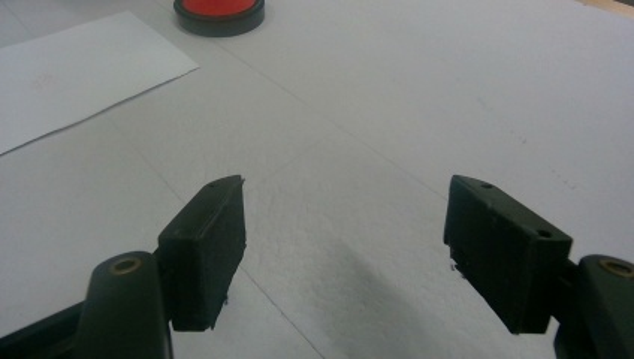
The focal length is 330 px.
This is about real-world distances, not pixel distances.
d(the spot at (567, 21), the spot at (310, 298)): 325 mm
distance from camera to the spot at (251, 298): 126 mm
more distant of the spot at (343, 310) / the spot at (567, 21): The spot at (567, 21)
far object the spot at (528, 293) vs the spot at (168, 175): The spot at (168, 175)
